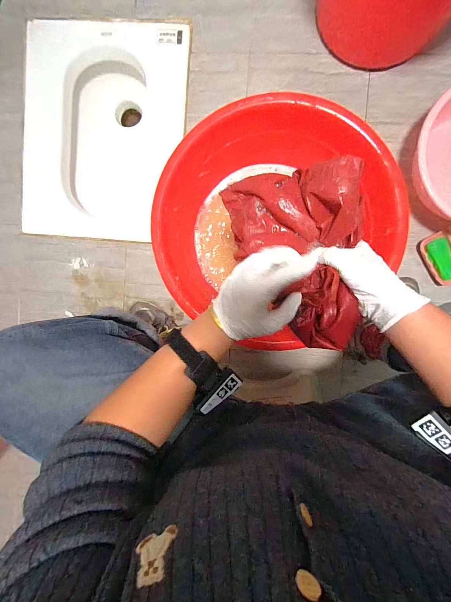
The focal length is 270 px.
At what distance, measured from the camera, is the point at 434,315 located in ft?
0.942

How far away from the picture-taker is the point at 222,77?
0.661 m

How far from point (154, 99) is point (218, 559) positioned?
0.905m

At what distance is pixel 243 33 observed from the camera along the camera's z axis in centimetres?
64.6

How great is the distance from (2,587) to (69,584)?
50 mm

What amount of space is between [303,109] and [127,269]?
1.735ft

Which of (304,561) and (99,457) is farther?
(99,457)

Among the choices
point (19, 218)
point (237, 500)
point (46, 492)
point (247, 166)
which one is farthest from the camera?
point (19, 218)

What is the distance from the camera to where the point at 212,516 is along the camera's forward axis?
0.168 metres

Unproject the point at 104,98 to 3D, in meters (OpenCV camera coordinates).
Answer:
(-0.348, -0.579, 0.760)

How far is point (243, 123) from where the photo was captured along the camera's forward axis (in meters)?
0.514

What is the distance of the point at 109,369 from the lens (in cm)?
33.1

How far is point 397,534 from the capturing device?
0.156 meters

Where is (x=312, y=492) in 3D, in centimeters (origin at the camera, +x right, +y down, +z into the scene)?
(6.1, 13.4, 18.6)

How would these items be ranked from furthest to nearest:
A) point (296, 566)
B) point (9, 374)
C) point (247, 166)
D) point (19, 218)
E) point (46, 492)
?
point (19, 218) > point (247, 166) > point (9, 374) > point (46, 492) > point (296, 566)

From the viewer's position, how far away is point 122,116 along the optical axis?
81.7cm

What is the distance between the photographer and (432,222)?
637 mm

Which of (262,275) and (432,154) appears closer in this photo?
(262,275)

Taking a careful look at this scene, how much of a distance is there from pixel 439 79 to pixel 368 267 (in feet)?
2.103

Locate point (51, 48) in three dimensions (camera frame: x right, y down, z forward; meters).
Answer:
(-0.435, -0.630, 0.663)

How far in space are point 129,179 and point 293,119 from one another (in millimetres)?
547

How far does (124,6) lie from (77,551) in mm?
1042

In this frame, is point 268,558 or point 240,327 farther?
point 240,327
